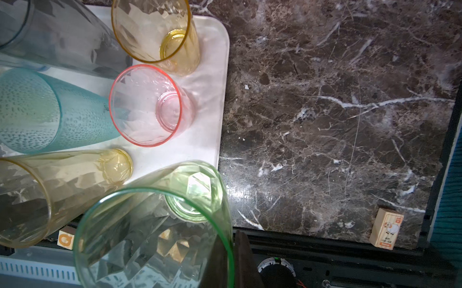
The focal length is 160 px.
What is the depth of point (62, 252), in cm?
31.9
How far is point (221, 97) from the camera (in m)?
0.26
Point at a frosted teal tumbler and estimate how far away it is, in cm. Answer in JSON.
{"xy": [53, 116], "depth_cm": 16.1}
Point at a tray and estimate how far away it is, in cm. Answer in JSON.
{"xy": [196, 144], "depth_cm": 27.5}
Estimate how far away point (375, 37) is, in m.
0.24
